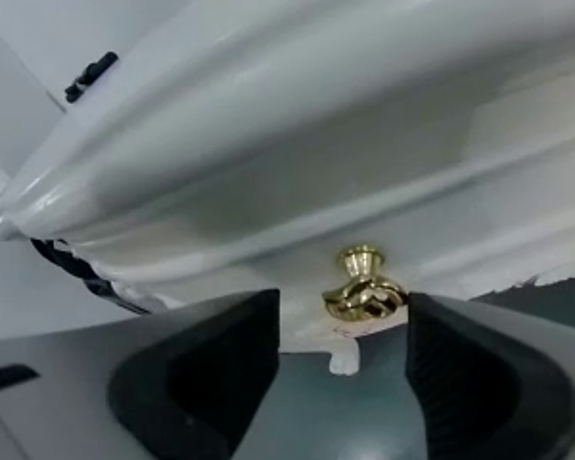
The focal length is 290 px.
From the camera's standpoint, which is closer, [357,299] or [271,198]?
[271,198]

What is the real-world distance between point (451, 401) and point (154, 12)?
636mm

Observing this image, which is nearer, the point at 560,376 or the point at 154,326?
the point at 560,376

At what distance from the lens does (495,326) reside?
0.062 m

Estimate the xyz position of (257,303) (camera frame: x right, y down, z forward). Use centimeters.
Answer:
(-1.0, 2.3, 9.5)

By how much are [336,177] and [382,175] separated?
0.012m

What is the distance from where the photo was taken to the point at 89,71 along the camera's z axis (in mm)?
473

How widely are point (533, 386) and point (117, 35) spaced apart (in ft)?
2.371

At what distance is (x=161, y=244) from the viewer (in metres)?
0.113

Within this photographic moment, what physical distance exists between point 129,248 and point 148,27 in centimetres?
54.8

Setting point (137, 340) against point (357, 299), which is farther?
point (357, 299)

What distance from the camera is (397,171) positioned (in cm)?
7.0

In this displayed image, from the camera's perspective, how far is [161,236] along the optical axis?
11.0 cm

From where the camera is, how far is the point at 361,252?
0.102 metres

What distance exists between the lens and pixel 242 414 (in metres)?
0.085

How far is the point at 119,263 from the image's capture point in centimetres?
13.1

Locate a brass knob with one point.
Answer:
(363, 284)

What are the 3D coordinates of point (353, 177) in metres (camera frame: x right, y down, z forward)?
(0.017, -0.014, 0.073)
